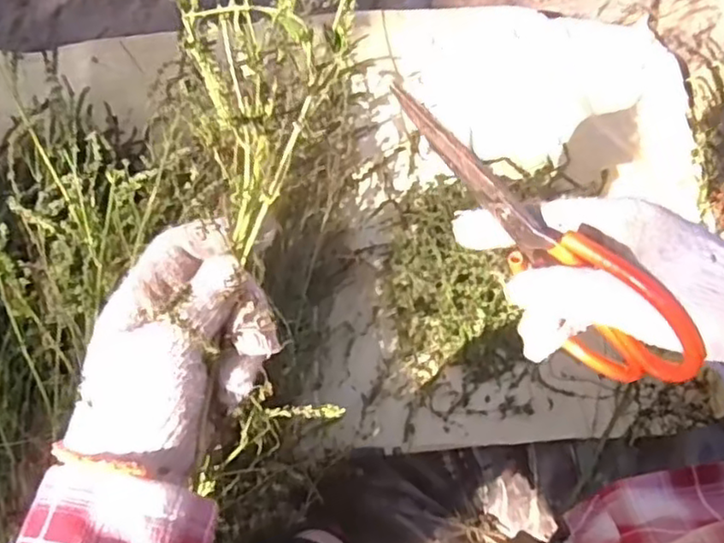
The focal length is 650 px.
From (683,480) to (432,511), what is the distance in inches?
13.38

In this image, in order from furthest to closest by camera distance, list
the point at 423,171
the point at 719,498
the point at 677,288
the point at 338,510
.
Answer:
the point at 423,171, the point at 338,510, the point at 719,498, the point at 677,288

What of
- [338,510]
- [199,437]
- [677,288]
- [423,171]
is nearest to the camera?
[677,288]

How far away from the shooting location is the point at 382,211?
792 mm

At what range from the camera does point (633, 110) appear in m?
0.84

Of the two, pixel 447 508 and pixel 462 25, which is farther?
pixel 462 25

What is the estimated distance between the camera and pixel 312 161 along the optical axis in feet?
2.41

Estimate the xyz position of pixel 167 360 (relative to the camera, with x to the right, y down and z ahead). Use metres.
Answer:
(-0.089, 0.041, 0.304)

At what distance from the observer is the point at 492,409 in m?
0.73

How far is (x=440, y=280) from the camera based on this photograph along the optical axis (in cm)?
75.5

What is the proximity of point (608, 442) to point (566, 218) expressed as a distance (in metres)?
0.47

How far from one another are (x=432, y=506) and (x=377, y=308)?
8.95 inches

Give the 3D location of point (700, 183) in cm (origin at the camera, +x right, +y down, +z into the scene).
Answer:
(41.1, -10.6, 76.5)

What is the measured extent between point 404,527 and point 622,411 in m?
0.27

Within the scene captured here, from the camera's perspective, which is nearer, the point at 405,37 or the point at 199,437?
the point at 199,437

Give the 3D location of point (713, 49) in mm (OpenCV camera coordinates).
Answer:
(498, -315, 894)

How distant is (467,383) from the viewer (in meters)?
0.74

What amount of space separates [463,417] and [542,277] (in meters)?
0.44

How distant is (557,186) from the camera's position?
810 mm

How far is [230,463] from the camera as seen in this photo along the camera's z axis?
0.58m

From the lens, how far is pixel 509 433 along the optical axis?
71.8cm

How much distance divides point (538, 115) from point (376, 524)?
540 mm

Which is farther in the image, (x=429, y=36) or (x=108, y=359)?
(x=429, y=36)
